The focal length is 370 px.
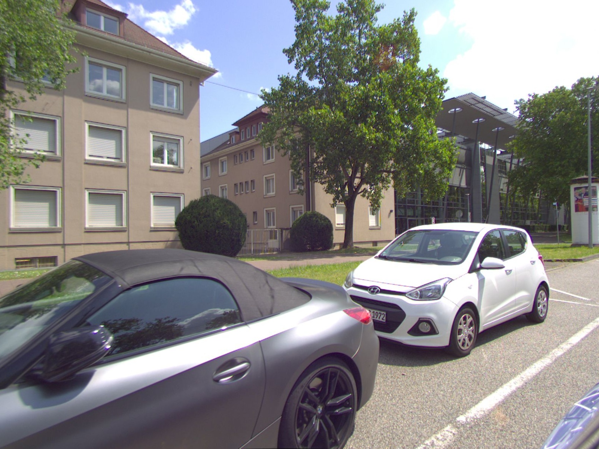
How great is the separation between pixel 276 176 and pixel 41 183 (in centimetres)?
1854

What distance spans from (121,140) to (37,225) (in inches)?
246

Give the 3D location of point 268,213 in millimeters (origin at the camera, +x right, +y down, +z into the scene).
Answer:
(-2905, -1017, 34818)

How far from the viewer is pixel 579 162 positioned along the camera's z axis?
4335 cm

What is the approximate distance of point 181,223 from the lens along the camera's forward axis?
794 inches

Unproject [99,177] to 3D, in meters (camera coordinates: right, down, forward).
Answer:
(-11.18, -2.50, 20.31)

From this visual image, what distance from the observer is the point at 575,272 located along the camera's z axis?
11.3 m

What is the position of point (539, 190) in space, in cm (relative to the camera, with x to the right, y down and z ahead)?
(2929, -400, 4642)

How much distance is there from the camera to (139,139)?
21850 millimetres

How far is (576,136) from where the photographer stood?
4203 centimetres

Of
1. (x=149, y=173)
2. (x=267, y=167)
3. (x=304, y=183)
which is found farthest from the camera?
(x=267, y=167)

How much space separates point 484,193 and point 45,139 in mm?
73944

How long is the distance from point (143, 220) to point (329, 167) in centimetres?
1138

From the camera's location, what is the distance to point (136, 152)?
21735 millimetres

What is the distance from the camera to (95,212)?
66.9 feet

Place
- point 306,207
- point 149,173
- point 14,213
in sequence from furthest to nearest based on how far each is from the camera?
point 306,207 > point 149,173 > point 14,213

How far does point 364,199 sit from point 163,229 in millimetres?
18144

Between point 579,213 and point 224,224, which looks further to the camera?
point 579,213

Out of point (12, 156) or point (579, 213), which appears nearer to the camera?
point (12, 156)

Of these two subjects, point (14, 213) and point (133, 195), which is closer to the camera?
point (14, 213)

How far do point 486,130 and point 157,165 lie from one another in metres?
59.7

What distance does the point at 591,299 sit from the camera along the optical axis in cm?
741

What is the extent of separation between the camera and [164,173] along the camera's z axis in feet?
74.9
